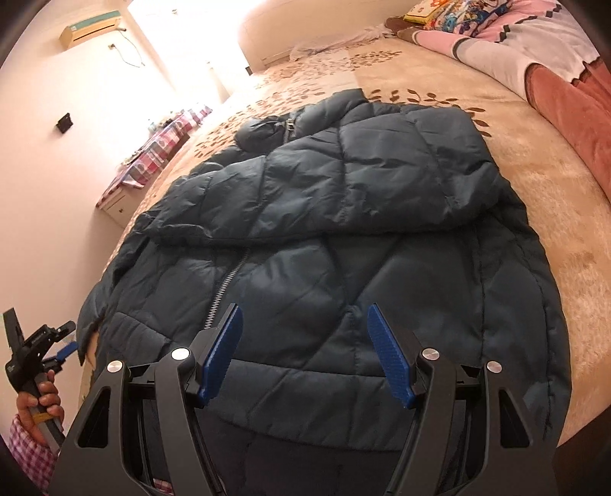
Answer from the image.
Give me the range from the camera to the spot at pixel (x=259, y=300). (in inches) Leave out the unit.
6.6
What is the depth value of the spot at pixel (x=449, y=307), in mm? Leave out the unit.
123
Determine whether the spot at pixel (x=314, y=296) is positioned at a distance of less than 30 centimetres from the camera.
yes
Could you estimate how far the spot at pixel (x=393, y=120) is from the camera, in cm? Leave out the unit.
23.2
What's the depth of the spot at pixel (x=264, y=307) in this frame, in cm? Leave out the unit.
16.2
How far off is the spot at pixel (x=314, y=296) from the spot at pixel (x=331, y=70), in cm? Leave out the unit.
85.3
